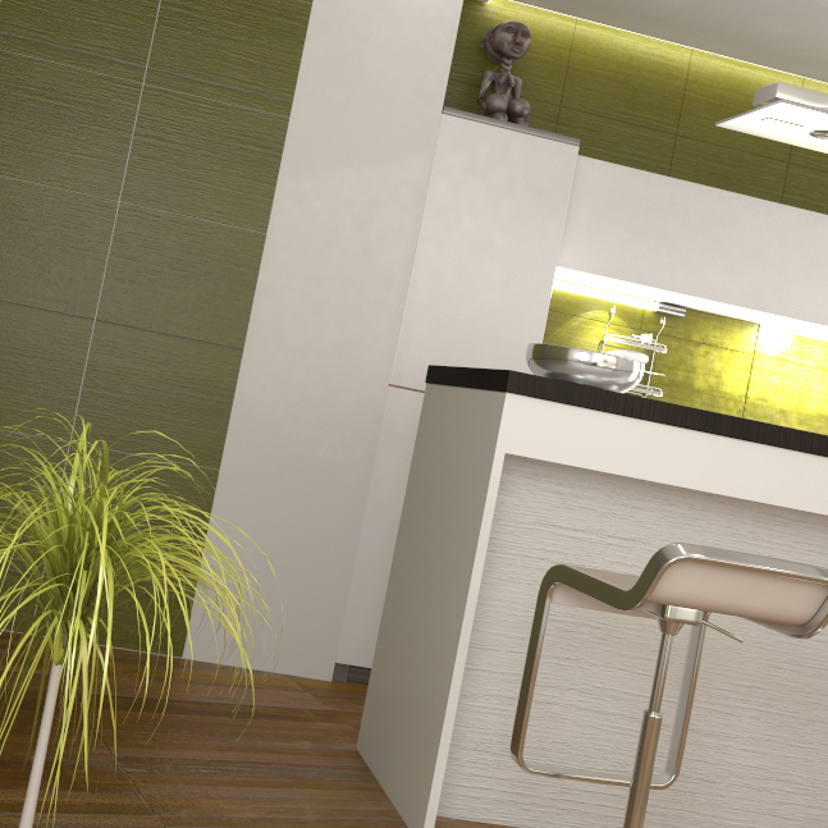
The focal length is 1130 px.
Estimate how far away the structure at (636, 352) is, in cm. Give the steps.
Opposite edges: (655, 310), (655, 398)
Physical size ~ 35.7 cm
Size in the image = 398 - 310 = 88 px
Distance from the camera = focal length * physical size / size in the image = 1130 * 35.7 / 88 = 458.4 cm
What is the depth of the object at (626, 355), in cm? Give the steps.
Opposite edges: (610, 350), (648, 358)
Physical size ~ 15.7 cm
Size in the image = sqrt((648 - 610)**2 + (358 - 350)**2) = 39 px
Distance from the camera = focal length * physical size / size in the image = 1130 * 15.7 / 39 = 454.9 cm
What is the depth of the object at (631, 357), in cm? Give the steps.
Opposite edges: (610, 350), (647, 363)
Physical size ~ 15.9 cm
Size in the image = sqrt((647 - 610)**2 + (363 - 350)**2) = 39 px
Distance from the camera = focal length * physical size / size in the image = 1130 * 15.9 / 39 = 460.7 cm
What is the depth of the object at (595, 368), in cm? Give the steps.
Opposite edges: (528, 363), (644, 371)
Physical size ~ 31.6 cm
Size in the image = sqrt((644 - 528)**2 + (371 - 363)**2) = 116 px
Distance from the camera = focal length * physical size / size in the image = 1130 * 31.6 / 116 = 307.8 cm
